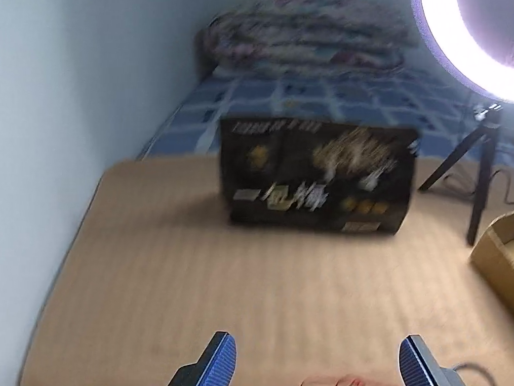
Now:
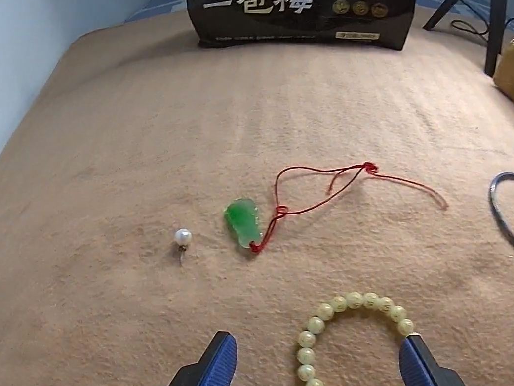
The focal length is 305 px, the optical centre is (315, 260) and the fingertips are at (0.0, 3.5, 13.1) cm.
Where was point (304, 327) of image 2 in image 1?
out of view
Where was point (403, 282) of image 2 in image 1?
out of view
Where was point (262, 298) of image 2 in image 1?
out of view
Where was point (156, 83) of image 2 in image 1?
[198, 264]
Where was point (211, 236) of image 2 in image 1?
out of view
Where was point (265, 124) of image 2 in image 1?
[290, 335]
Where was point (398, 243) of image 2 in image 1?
out of view
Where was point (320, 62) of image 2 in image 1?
[330, 261]
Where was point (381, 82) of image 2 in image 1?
[376, 285]
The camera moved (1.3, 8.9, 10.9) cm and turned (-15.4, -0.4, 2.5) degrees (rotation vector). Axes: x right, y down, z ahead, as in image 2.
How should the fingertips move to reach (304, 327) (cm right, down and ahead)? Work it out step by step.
Same point in image 1: out of view, so can't triangulate
Depth by eye: about 13.8 cm
Right of the camera = (x - centre x) * depth / focal length = (304 - 315) * 13.8 / 305 = -0.5 cm
Down from the camera = (y - centre y) * depth / focal length = (327 - 260) * 13.8 / 305 = 3.0 cm
From the fingertips = (right, down, depth) - fingertips = (-0.5, 3.0, 13.8) - (0.0, 3.5, 13.1) = (-0.5, -0.5, 0.7) cm
Would closing now pinch that exact spot? maybe
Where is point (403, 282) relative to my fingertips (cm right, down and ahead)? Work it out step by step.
Same point in image 1: out of view, so can't triangulate
Depth by eye: about 15.0 cm
Right of the camera: about 4.5 cm
Down from the camera: about 1.1 cm
From the fingertips = (right, down, depth) - fingertips = (4.5, 1.1, 15.0) - (0.0, 3.5, 13.1) = (4.5, -2.4, 1.9) cm
Would closing now pinch that exact spot? no
